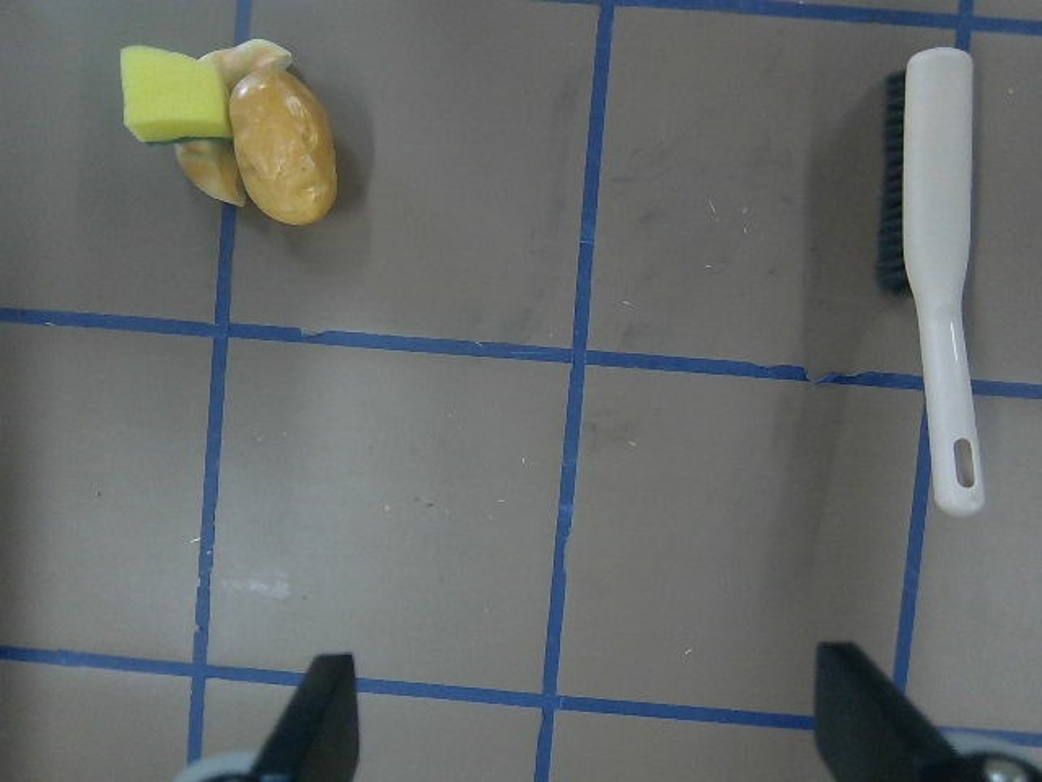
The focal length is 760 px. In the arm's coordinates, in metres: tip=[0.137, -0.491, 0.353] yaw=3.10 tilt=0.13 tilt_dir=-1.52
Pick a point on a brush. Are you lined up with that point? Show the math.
Brush: pixel (923, 227)
Where the gripper would land: (554, 489)
Offset right in the image ≈ 0.222 m
Offset up in the image ≈ 0.156 m
Image right, in the arm's axes = (cos(yaw), sin(yaw)) = (cos(3.10), sin(3.10)) = (-0.999, 0.042)
Image up, in the arm's axes = (-sin(yaw), cos(yaw)) = (-0.042, -0.999)
Move = offset right × image right + offset up × image up = 0.222 × (-0.999, 0.042) + 0.156 × (-0.042, -0.999) = (-0.228, -0.147) m
New position = tip + move = (0.137, -0.491) + (-0.228, -0.147) = (-0.091, -0.638) m
Length of the move = √((-0.228)² + (-0.147)²) = 0.271 m
Lined up (within 0.02 m)? 0.271 ≥ 0.02, so no
